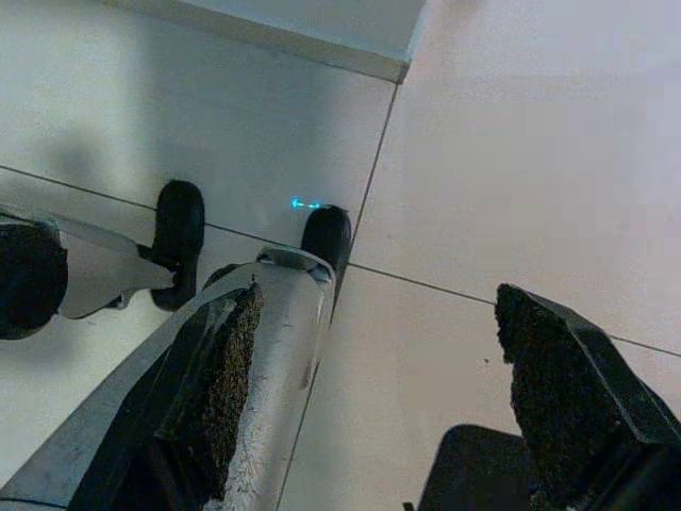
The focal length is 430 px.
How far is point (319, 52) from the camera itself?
551 millimetres

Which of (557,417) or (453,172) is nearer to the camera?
(557,417)

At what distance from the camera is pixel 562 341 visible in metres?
0.085

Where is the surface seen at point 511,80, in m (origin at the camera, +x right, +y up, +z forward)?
(0.234, 0.233, 0.591)

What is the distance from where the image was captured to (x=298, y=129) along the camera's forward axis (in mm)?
615

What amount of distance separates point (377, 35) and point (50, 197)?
53.5 cm

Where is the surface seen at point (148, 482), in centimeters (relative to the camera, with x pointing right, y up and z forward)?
(-3.0, -3.6, 6.7)

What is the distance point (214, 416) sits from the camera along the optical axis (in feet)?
0.262

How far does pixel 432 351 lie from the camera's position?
2.165 ft

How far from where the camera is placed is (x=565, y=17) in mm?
576

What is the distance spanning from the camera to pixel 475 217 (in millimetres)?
620

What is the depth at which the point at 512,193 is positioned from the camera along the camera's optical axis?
0.613 metres

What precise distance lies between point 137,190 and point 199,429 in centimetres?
63.8

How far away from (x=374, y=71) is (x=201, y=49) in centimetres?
24.5

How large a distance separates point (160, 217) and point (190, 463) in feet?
2.010

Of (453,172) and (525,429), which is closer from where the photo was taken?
(525,429)

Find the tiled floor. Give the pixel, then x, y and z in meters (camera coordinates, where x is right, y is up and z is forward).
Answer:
(510, 160), at (0.238, 0.126, 0.606)

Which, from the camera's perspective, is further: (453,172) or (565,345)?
(453,172)
